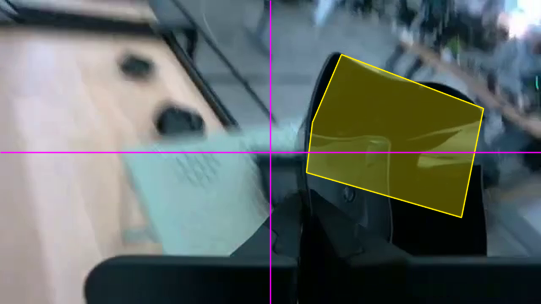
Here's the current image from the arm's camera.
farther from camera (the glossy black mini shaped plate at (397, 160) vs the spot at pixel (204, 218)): The spot at pixel (204, 218).
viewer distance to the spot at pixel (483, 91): 79.3 inches.
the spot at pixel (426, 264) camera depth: 1.4 inches.
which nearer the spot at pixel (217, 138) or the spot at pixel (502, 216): The spot at pixel (217, 138).
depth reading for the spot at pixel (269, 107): 90.5 inches.
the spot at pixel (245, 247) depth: 2.4 inches.
